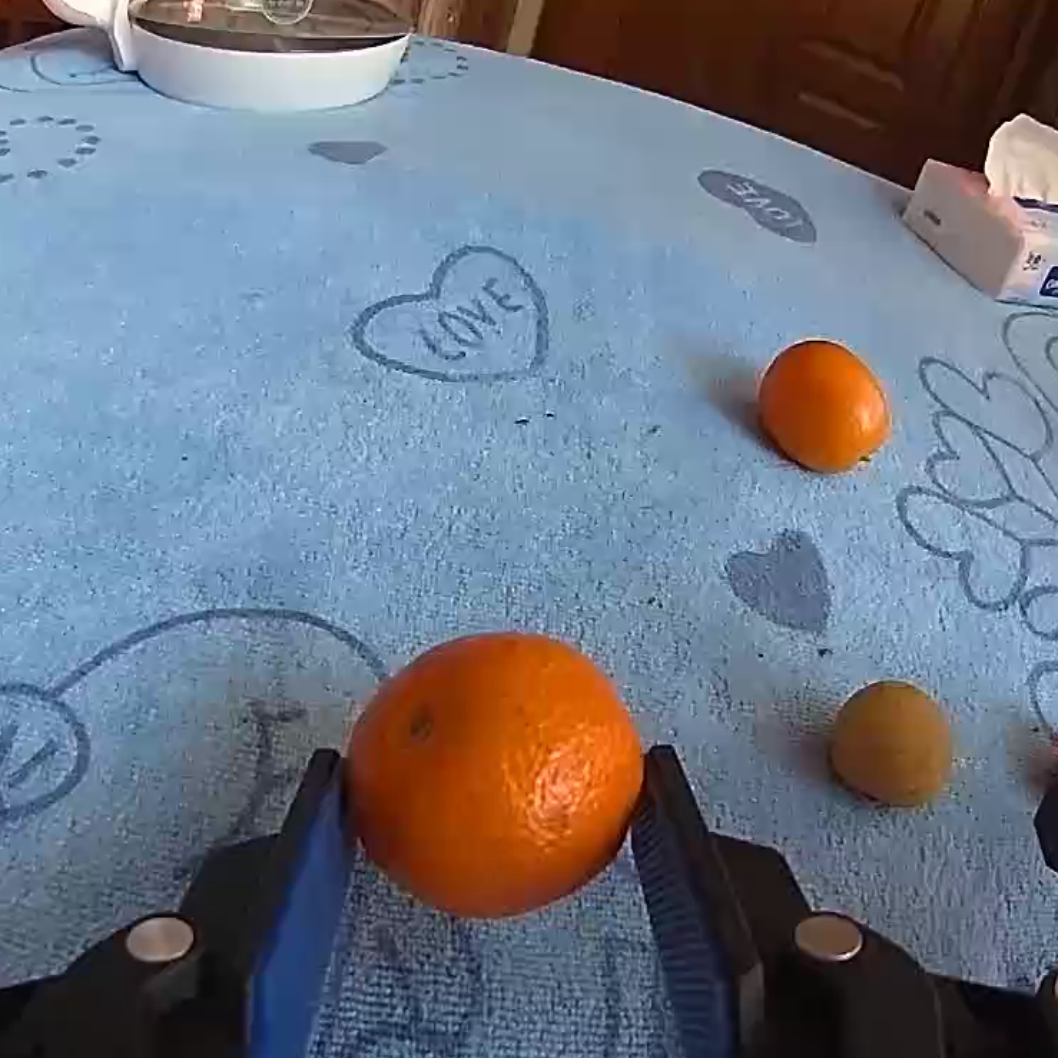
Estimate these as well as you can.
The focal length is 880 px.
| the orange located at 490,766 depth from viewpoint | 0.100 m |
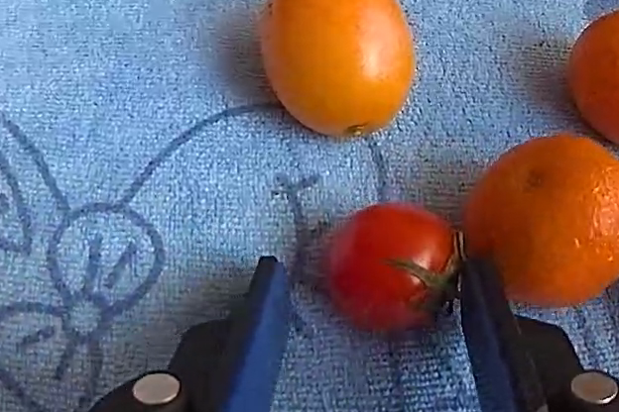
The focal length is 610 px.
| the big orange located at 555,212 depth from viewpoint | 0.114 m |
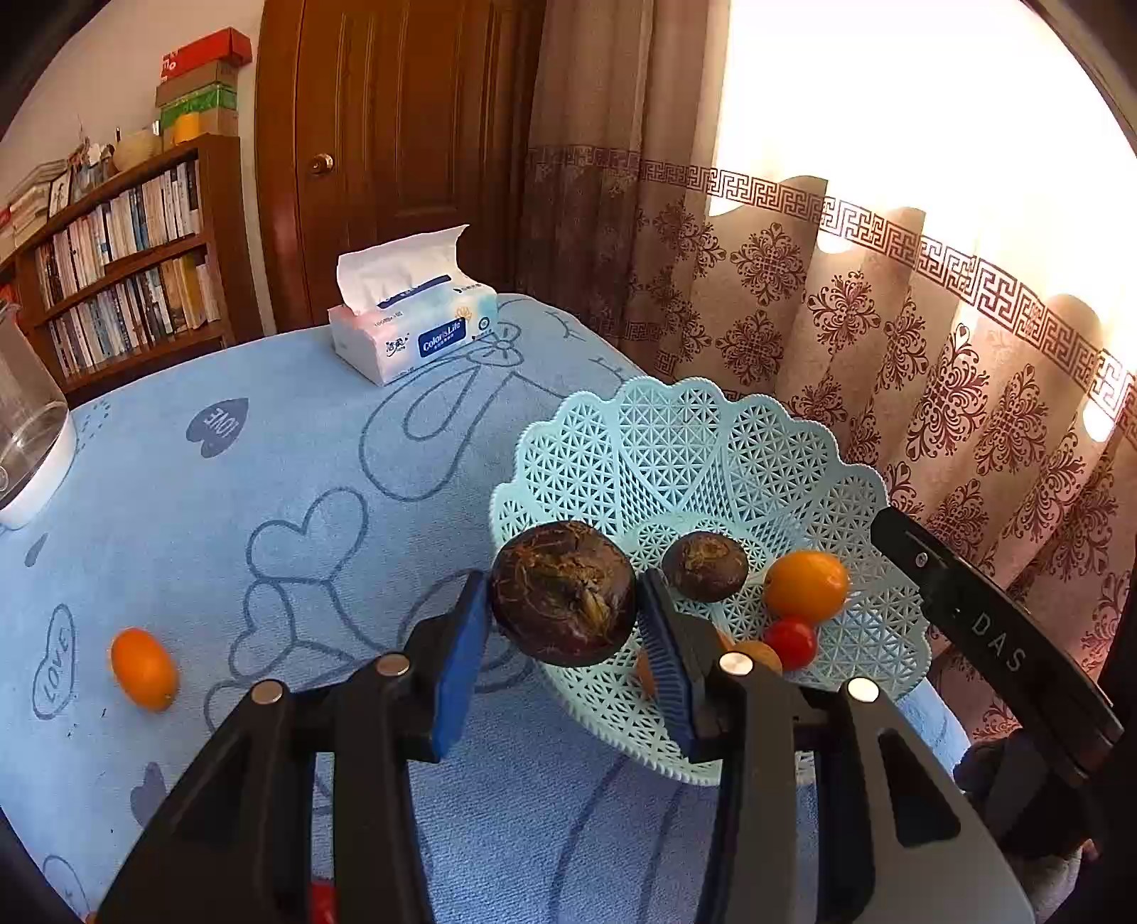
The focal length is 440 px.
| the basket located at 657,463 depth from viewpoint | 0.250 m |
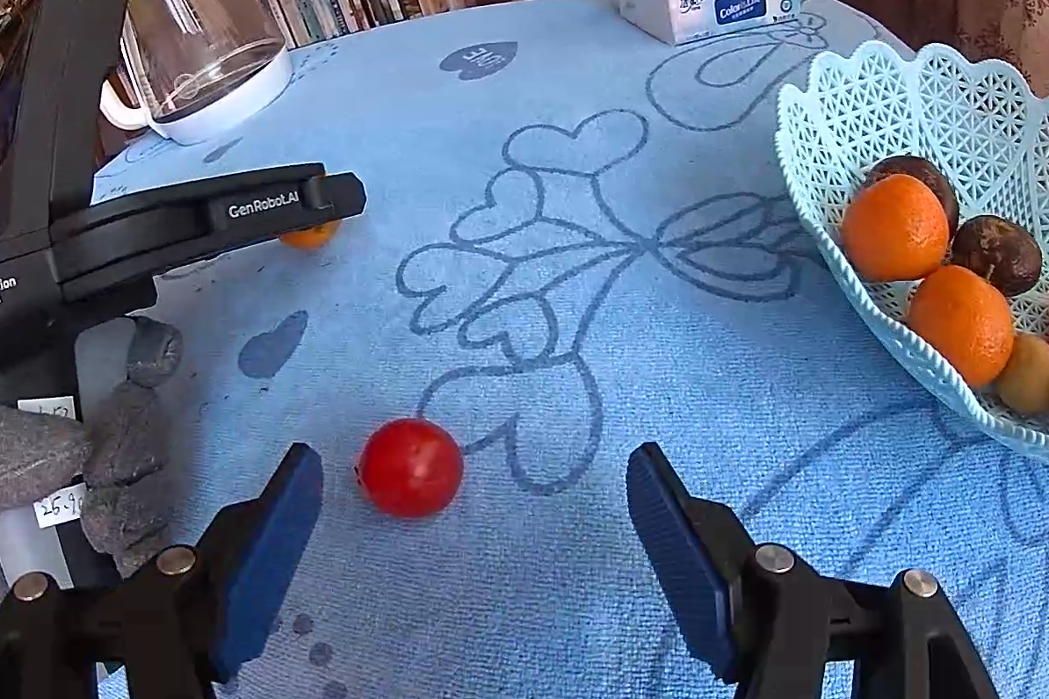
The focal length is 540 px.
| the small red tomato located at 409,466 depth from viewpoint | 0.141 m |
